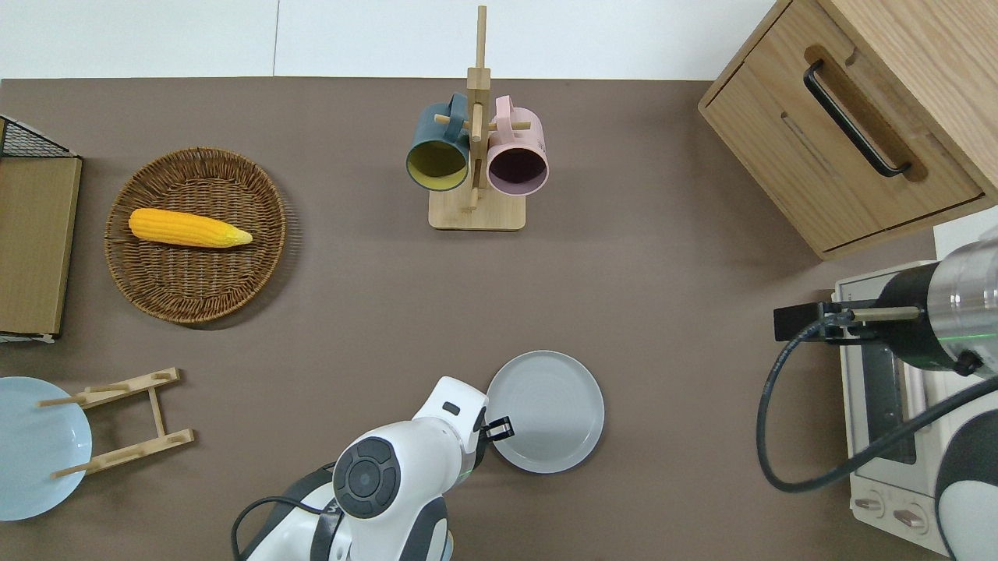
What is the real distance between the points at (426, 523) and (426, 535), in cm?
1.1
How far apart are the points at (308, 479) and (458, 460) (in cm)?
16.1
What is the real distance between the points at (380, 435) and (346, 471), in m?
0.044
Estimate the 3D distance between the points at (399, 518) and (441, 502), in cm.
6.7
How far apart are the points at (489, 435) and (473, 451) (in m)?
0.078
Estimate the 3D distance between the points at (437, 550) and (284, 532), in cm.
15.1
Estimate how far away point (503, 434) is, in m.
0.738
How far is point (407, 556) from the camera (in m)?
0.511
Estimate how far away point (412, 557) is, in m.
0.513
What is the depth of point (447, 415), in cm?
62.8
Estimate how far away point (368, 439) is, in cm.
51.1
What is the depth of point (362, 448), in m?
0.504
